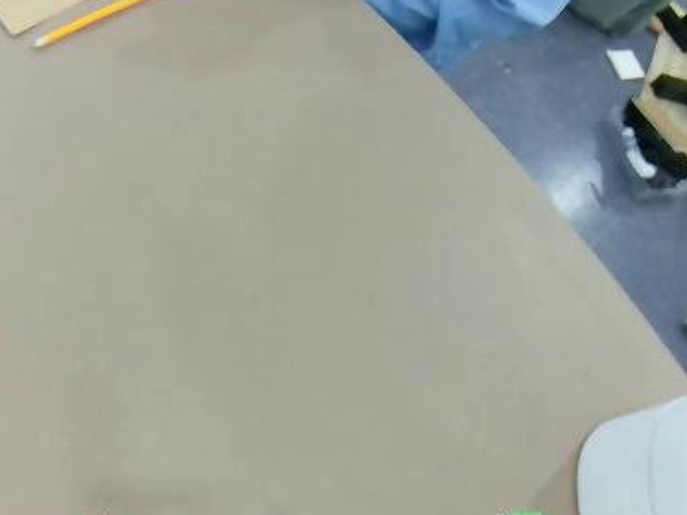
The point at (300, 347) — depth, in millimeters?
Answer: About 480 mm.
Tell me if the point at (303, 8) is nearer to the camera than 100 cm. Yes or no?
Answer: yes
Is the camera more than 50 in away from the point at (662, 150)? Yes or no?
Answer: yes
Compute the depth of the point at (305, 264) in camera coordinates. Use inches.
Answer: The depth is 19.9 in.
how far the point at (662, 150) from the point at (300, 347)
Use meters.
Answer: The distance is about 1.660 m.
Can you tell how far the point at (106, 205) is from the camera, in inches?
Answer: Looks like 18.9 in.
